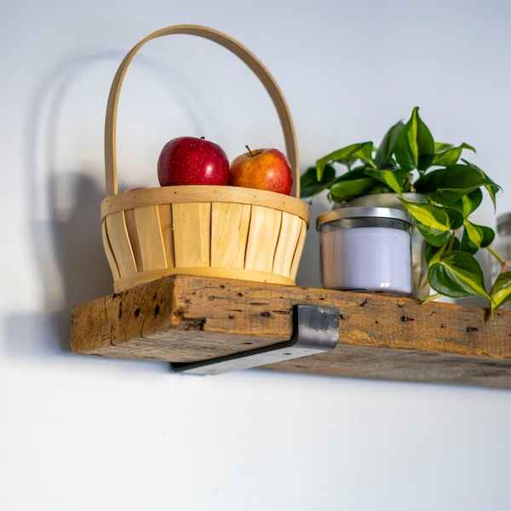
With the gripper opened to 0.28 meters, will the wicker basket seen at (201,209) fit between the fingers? yep
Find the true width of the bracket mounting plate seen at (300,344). roughly 0.05 meters
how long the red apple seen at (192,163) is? roughly 0.07 meters
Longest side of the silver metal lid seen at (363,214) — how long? roughly 0.10 meters
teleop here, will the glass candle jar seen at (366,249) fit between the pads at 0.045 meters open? nope
